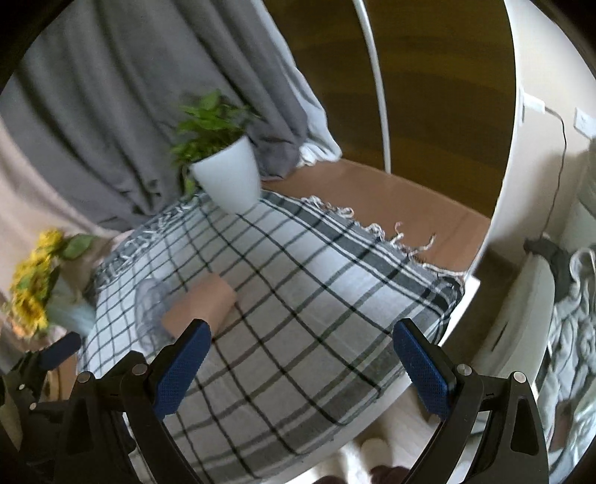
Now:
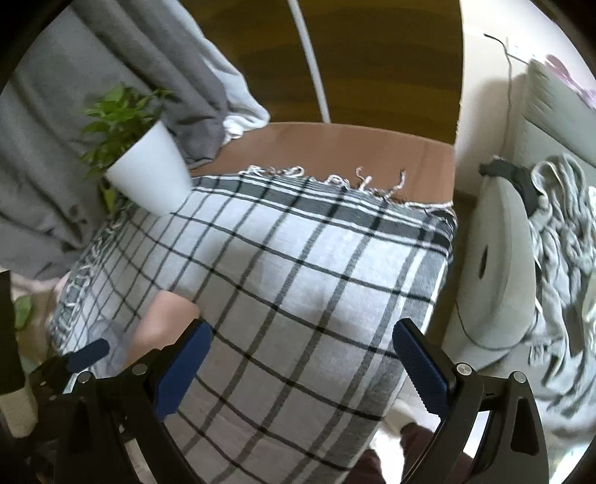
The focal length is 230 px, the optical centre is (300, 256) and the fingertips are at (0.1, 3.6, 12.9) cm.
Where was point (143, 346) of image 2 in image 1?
[180, 313]
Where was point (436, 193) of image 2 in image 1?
[454, 261]
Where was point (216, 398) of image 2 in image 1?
[224, 365]
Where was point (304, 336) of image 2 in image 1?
[306, 341]
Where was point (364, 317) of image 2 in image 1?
[355, 342]
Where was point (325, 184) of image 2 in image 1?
[366, 230]
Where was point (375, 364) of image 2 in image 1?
[348, 379]
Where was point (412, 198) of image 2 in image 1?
[431, 261]
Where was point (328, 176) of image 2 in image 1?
[371, 223]
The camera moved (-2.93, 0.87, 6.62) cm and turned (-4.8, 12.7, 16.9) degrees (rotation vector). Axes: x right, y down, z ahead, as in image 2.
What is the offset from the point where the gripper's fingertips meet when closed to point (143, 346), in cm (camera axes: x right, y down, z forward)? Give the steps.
In image 1: (180, 313)
Lens distortion: too large to triangulate
Depth ≈ 17.4 cm
Right of the camera ≈ -15.4 cm
Down from the camera ≈ 8.8 cm
Offset = (right, down, depth) - fingertips = (-15.4, 8.8, 17.4) - (0.1, 3.6, 12.9) = (-15.5, 5.2, 4.5) cm
Would closing now pinch that exact spot? no
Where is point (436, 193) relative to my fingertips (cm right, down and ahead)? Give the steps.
In image 1: (454, 261)
Lens distortion: too large to triangulate
Depth ≈ 25.9 cm
Right of the camera ≈ 17.9 cm
Down from the camera ≈ -8.4 cm
Offset = (right, down, depth) - fingertips = (17.9, -8.4, 25.9) - (0.1, 3.6, 12.9) = (17.8, -12.0, 13.0) cm
Would closing now pinch that exact spot? no
